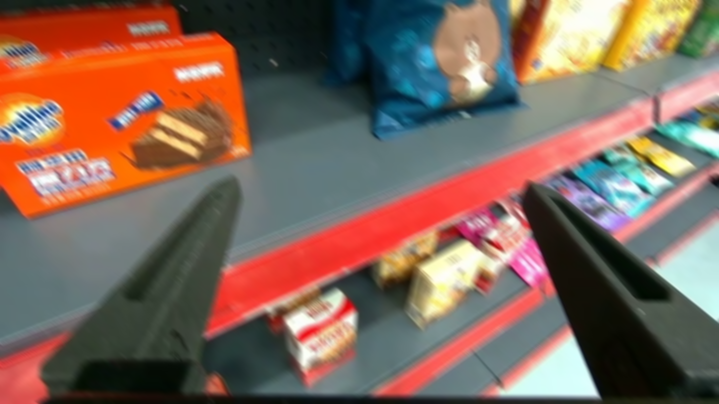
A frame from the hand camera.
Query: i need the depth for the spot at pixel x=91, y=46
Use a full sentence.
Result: The spot at pixel x=91, y=46 has a depth from the camera of 36.0cm.
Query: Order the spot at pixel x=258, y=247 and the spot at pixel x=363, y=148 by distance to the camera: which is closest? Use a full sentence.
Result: Comparing the spot at pixel x=258, y=247 with the spot at pixel x=363, y=148, the nearer to the camera is the spot at pixel x=258, y=247.
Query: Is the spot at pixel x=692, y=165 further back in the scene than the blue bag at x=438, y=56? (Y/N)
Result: Y
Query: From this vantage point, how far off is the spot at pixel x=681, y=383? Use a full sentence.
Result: From the lens, the spot at pixel x=681, y=383 is about 6.3cm away.
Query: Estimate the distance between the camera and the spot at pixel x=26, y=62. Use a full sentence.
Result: The range from the camera to the spot at pixel x=26, y=62 is 24.7cm.
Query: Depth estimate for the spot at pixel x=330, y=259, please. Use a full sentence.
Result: The spot at pixel x=330, y=259 appears at a camera distance of 30.3cm.
